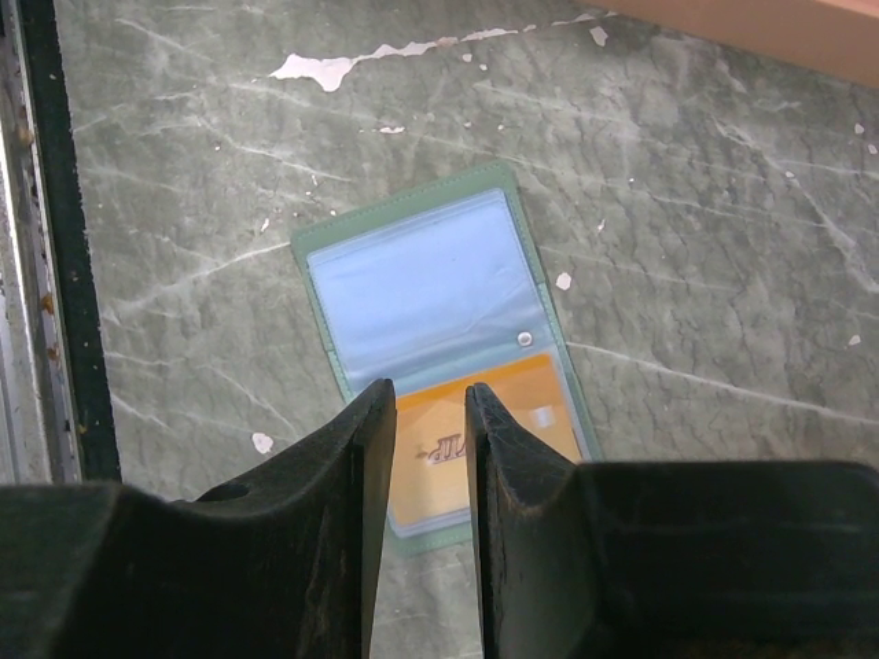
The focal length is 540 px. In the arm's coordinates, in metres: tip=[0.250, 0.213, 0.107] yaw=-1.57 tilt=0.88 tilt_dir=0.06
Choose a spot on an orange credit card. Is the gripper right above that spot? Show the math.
Orange credit card: pixel (429, 474)
Where the gripper would land: (457, 362)
Offset right in the image: about -0.012 m
Offset up in the image: about -0.049 m
Image right, in the arm's axes = (cos(yaw), sin(yaw)) = (cos(-1.57), sin(-1.57)) = (0.001, -1.000)
Image up, in the arm's axes = (-sin(yaw), cos(yaw)) = (1.000, 0.001)
Move = offset right * image right + offset up * image up = -0.012 * (0.001, -1.000) + (-0.049) * (1.000, 0.001) = (-0.049, 0.012) m
Goal = tip + move = (0.250, 0.213) + (-0.049, 0.012) = (0.201, 0.225) m
Distance to move = sqrt((-0.049)^2 + 0.012^2) = 0.050 m
Lined up (within 0.02 m)? 0.050 >= 0.02, so no
